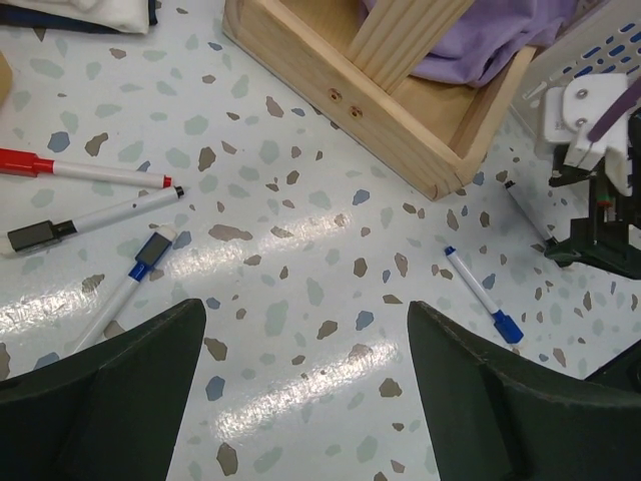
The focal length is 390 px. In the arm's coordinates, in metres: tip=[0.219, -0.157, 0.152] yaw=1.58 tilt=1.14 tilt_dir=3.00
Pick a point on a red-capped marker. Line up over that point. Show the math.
Red-capped marker: at (16, 162)
Going straight down, the gripper lands at: (247, 328)
Offset right in the picture ≈ -0.151 m
Offset up in the picture ≈ 0.095 m
Picture right, in the arm's axes = (cos(yaw), sin(yaw)) = (cos(1.58), sin(1.58)) = (-0.009, 1.000)
Picture up, in the arm's axes = (-sin(yaw), cos(yaw)) = (-1.000, -0.009)
Move = offset right × picture right + offset up × picture up = -0.151 × (-0.009, 1.000) + 0.095 × (-1.000, -0.009) = (-0.094, -0.152) m
Target = tip + move = (0.219, -0.157) + (-0.094, -0.152) = (0.125, -0.309) m
Distance to move = √((-0.094)² + (-0.152)²) = 0.179 m
Lined up to begin with (within 0.02 m)? 0.179 ≥ 0.02, so no
